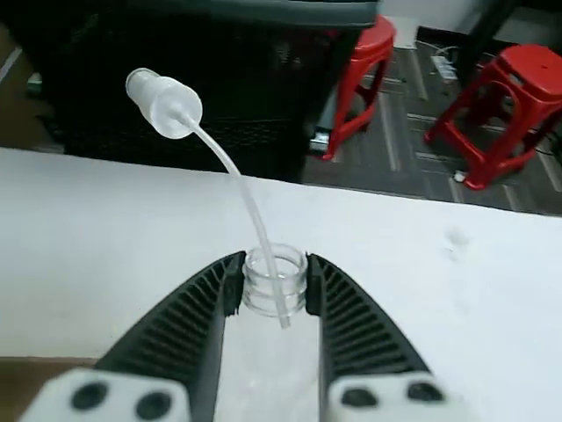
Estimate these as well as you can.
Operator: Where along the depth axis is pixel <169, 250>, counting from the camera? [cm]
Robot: 41.3 cm
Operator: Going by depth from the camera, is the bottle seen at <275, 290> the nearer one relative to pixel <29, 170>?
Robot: yes
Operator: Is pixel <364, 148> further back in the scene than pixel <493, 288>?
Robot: yes
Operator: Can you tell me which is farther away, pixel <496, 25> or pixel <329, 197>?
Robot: pixel <496, 25>
